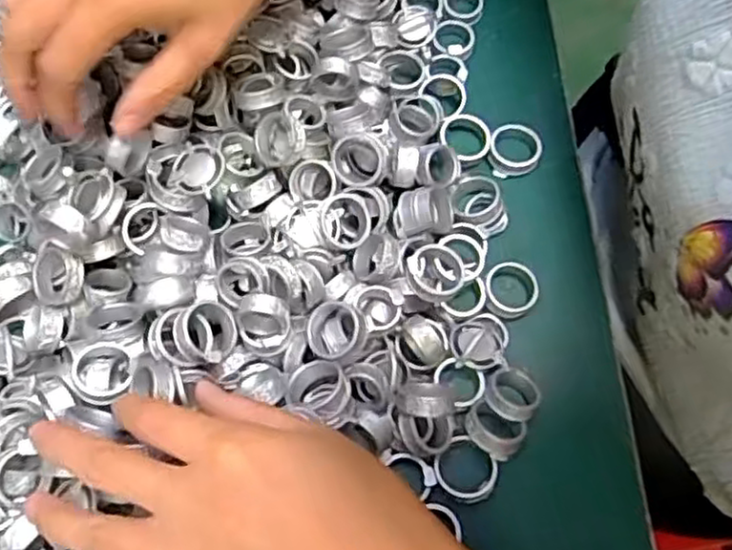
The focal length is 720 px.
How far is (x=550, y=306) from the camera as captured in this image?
362 mm

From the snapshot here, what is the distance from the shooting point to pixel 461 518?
12.39 inches

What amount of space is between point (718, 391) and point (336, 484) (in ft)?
0.64

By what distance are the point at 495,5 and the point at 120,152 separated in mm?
240

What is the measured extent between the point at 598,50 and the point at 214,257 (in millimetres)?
1160

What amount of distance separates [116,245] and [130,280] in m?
0.02

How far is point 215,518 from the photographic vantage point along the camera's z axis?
0.23 meters

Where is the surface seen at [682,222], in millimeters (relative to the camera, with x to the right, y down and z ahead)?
(125, -21, 284)

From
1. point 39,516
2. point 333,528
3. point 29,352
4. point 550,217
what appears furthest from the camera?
point 550,217

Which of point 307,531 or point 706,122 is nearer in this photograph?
point 307,531

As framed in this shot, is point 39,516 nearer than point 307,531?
No

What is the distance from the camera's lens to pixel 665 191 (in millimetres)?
293

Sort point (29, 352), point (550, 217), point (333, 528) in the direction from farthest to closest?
point (550, 217)
point (29, 352)
point (333, 528)

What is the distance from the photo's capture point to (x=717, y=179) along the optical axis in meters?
0.27

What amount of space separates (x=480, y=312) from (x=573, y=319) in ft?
0.16

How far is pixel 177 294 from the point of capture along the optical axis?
0.31 metres

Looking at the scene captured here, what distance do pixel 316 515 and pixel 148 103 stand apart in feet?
0.60

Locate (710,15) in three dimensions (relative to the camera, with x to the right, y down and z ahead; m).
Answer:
(0.128, -0.096, 0.265)

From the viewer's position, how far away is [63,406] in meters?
0.30

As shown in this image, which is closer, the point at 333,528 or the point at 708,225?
the point at 333,528

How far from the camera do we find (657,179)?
0.30 meters

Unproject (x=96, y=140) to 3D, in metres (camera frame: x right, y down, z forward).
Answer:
(-0.134, -0.067, 0.355)

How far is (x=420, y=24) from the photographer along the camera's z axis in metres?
0.41
